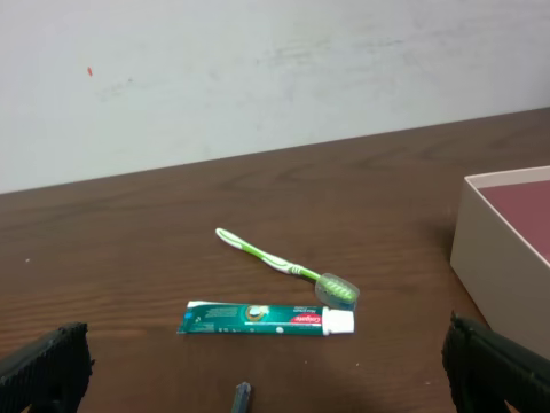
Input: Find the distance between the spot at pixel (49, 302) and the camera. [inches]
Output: The spot at pixel (49, 302) sits 14.4 in from the camera.
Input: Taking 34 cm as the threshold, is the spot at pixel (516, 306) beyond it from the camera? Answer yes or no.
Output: no
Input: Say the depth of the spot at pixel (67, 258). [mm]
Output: From where the picture was taken, the spot at pixel (67, 258) is about 427 mm away.
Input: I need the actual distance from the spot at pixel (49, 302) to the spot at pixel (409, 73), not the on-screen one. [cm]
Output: The distance of the spot at pixel (49, 302) from the spot at pixel (409, 73) is about 57.0 cm.
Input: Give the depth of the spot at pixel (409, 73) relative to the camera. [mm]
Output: The depth of the spot at pixel (409, 73) is 579 mm.
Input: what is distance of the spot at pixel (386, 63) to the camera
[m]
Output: The depth of the spot at pixel (386, 63) is 0.566 m.
